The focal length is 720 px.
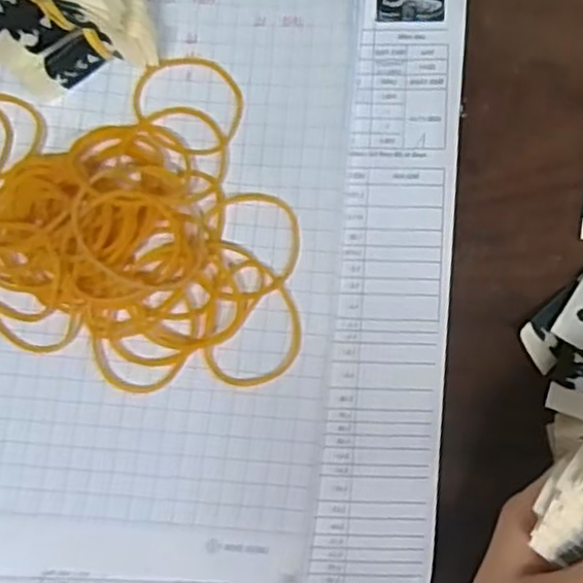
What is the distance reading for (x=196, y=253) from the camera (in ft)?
0.95

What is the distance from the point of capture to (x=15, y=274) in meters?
0.30

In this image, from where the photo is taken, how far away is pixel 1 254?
30.0 centimetres

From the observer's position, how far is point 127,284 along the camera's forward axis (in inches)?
11.42

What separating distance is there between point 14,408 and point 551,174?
8.97 inches

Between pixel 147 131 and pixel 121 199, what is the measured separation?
1.21 inches

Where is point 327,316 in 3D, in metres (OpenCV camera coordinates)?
(0.015, 0.010, 0.283)

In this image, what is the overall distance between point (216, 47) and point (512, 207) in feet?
0.44

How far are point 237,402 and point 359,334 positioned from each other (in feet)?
0.17

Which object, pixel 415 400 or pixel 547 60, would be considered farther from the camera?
pixel 547 60

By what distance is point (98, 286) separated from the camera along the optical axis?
0.952ft

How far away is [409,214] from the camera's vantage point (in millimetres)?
284

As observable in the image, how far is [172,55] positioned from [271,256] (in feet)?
0.30

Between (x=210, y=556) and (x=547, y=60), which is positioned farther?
(x=547, y=60)

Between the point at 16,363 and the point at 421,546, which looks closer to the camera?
the point at 421,546

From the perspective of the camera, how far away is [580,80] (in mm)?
297

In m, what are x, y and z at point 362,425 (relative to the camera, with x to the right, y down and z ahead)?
(0.028, 0.052, 0.276)

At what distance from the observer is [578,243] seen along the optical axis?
0.28m

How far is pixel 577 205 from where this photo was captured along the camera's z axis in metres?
0.29

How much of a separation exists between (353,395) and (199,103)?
0.13m

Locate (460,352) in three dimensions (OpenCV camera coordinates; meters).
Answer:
(0.070, 0.025, 0.290)
